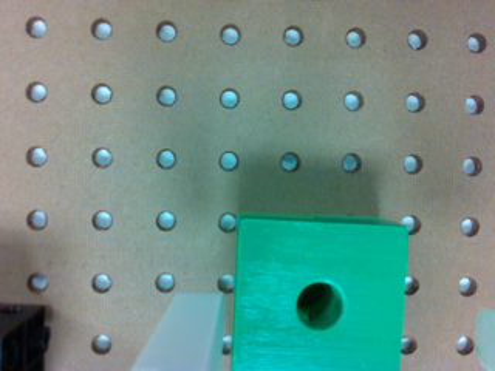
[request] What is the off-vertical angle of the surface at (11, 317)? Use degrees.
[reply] 1 deg.
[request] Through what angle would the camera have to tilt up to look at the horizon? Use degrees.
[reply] 86 deg.
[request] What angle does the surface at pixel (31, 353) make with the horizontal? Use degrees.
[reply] 87 deg.
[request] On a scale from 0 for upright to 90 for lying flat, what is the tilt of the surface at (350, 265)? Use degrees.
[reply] 90 deg.
